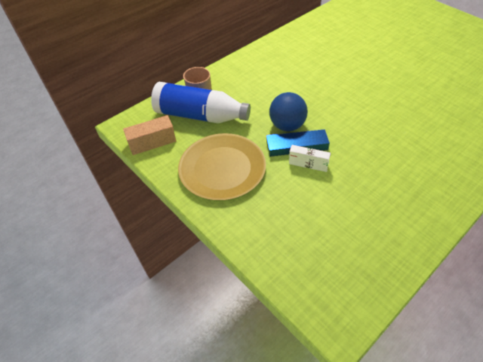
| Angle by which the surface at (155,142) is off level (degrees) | 90 |
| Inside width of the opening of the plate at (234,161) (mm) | 135 |
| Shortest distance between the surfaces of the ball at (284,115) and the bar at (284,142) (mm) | 5 |
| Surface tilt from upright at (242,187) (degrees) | 72 |
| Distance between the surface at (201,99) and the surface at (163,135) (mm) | 89 |
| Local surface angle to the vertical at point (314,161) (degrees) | 0 |
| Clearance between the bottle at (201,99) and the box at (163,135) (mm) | 21 |
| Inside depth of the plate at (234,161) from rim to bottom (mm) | 8 |
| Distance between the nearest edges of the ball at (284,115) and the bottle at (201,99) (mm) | 35 |
